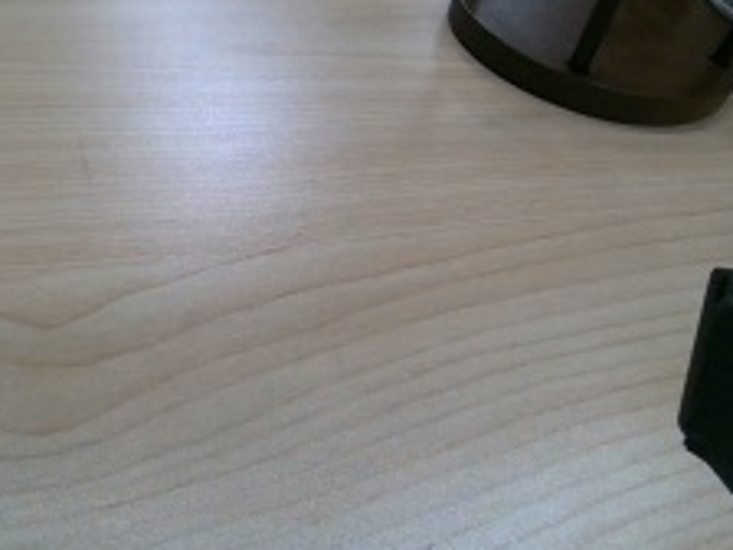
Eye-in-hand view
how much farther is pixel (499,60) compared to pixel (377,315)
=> about 9.4 centimeters
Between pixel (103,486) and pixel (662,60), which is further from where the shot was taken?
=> pixel (662,60)
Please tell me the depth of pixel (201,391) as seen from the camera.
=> about 13.8 centimeters
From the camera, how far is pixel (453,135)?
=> about 22.6 centimeters
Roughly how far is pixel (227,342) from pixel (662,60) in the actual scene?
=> about 20.4 centimeters
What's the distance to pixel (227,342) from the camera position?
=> about 14.8 centimeters
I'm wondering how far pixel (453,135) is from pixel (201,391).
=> about 12.5 centimeters
